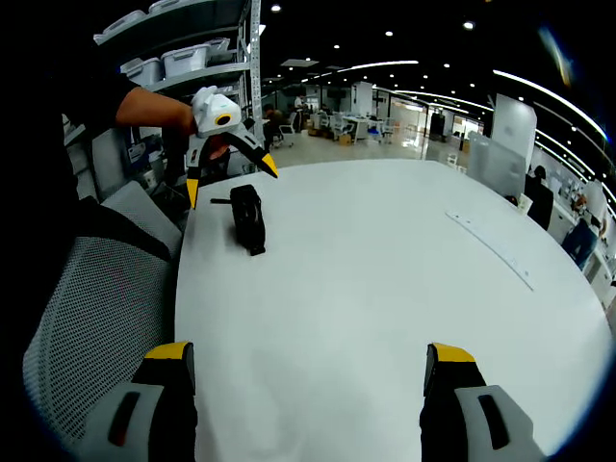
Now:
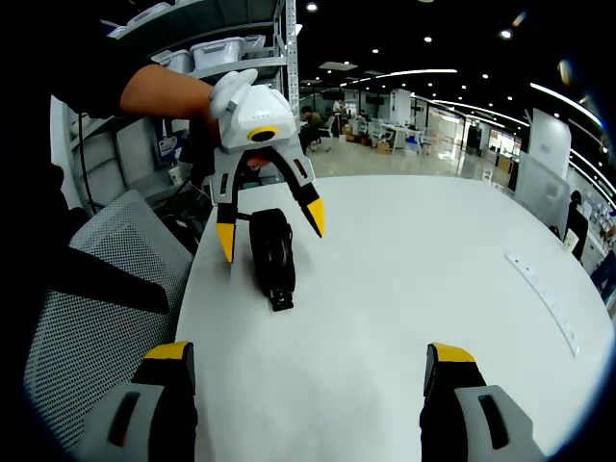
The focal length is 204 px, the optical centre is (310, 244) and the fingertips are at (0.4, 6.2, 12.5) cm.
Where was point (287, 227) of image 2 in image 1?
[257, 197]
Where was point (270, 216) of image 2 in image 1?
[244, 189]
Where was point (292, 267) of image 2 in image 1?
[262, 224]
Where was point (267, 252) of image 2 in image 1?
[244, 211]
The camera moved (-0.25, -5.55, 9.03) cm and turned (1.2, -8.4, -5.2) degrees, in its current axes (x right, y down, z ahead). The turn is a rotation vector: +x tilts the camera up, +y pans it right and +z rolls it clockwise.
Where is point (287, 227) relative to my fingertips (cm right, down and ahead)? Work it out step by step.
Match in image 1: (257, 197)
Lens distortion: too large to triangulate
Estimated depth ≈ 24.0 cm
Right of the camera = (x - centre x) * depth / focal length = (287 - 310) * 24.0 / 204 = -2.7 cm
Down from the camera = (y - centre y) * depth / focal length = (227 - 244) * 24.0 / 204 = -2.0 cm
From the fingertips = (right, down, depth) - fingertips = (-2.7, -2.0, 24.0) - (0.4, 6.2, 12.5) = (-3.1, -8.2, 11.5) cm
Between the fingers? no
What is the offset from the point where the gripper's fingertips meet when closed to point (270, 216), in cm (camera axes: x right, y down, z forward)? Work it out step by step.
Match in image 1: (244, 189)
Lens distortion: too large to triangulate
Estimated depth ≈ 24.4 cm
Right of the camera ≈ -4.8 cm
Down from the camera ≈ -3.5 cm
From the fingertips = (right, down, depth) - fingertips = (-4.8, -3.5, 24.4) - (0.4, 6.2, 12.5) = (-5.2, -9.7, 11.9) cm
Between the fingers? no
